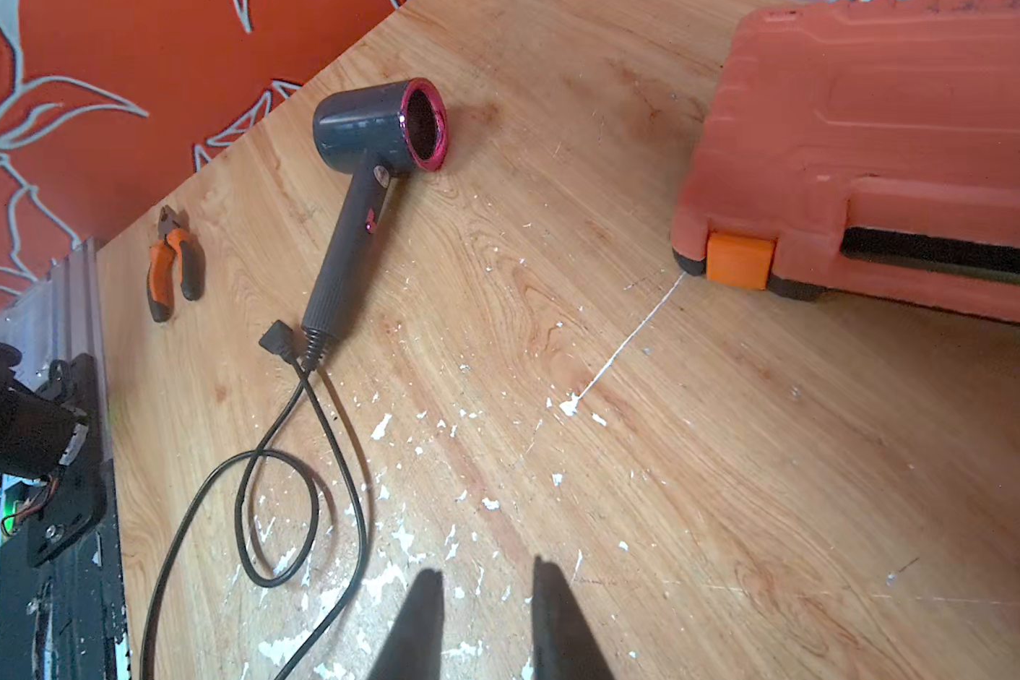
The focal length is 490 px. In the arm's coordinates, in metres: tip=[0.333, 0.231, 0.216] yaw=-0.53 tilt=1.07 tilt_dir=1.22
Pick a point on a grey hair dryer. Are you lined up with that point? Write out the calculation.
Grey hair dryer: pixel (370, 125)
Where the gripper would land if it went straight down: (611, 633)
Gap right in the picture ~ -0.155 m
Gap up in the picture ~ 0.358 m
Picture right, in the arm's axes = (cos(yaw), sin(yaw)) = (cos(-0.53), sin(-0.53)) = (0.863, -0.506)
Picture up, in the arm's axes = (-sin(yaw), cos(yaw)) = (0.506, 0.863)
Move = gap right * picture right + gap up * picture up = -0.155 * (0.863, -0.506) + 0.358 * (0.506, 0.863) = (0.047, 0.387) m
Target = tip + move = (0.333, 0.231) + (0.047, 0.387) = (0.380, 0.618) m
Distance to move = sqrt(0.047**2 + 0.387**2) = 0.390 m
Lined up (within 0.02 m)? 0.390 >= 0.02, so no
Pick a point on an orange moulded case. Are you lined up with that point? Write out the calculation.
Orange moulded case: pixel (937, 118)
Where the gripper would land if it went straight down: (611, 633)
Gap right in the picture ~ 0.210 m
Gap up in the picture ~ 0.218 m
Picture right, in the arm's axes = (cos(yaw), sin(yaw)) = (cos(-0.53), sin(-0.53)) = (0.863, -0.506)
Picture up, in the arm's axes = (-sin(yaw), cos(yaw)) = (0.506, 0.863)
Move = gap right * picture right + gap up * picture up = 0.210 * (0.863, -0.506) + 0.218 * (0.506, 0.863) = (0.292, 0.082) m
Target = tip + move = (0.333, 0.231) + (0.292, 0.082) = (0.625, 0.313) m
Distance to move = sqrt(0.292**2 + 0.082**2) = 0.303 m
Lined up (within 0.02 m)? 0.303 >= 0.02, so no
